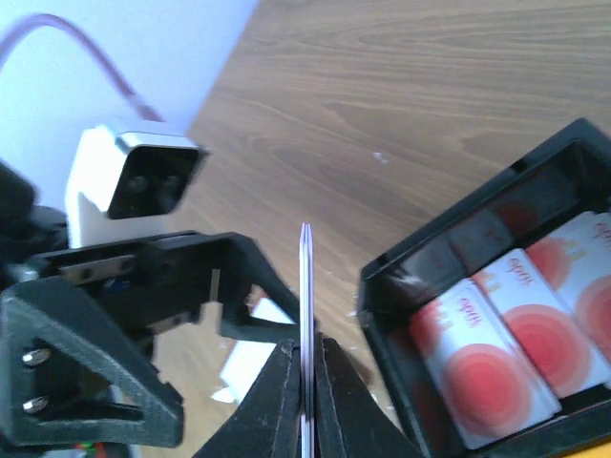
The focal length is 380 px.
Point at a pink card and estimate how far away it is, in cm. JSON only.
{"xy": [569, 362], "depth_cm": 20.6}
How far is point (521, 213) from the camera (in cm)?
21.6
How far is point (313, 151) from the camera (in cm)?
43.1
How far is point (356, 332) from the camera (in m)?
0.31
